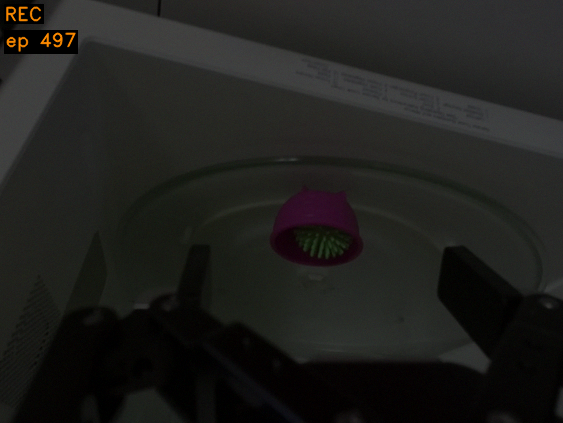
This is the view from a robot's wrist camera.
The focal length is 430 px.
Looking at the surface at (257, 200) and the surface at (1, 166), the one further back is the surface at (257, 200).
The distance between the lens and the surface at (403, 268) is 15in.
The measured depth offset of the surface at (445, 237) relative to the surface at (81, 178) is 2in.
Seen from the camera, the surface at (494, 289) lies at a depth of 5in.
